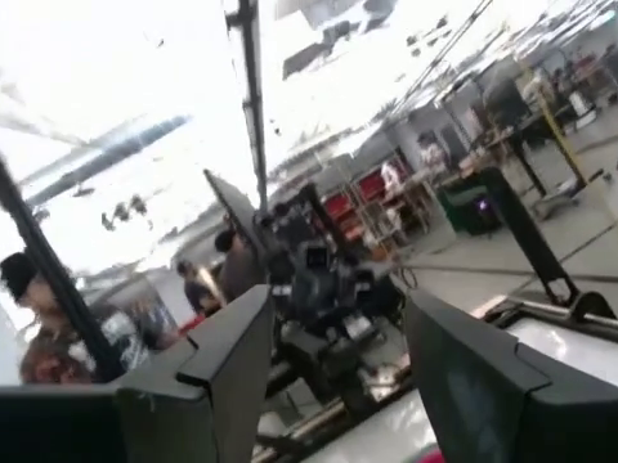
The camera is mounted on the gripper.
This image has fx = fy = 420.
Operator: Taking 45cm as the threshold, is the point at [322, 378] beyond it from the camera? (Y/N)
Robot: Y
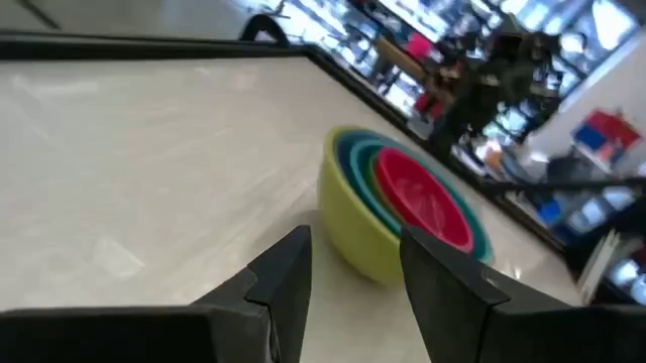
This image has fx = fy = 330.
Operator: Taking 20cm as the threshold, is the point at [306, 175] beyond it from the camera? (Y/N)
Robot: Y
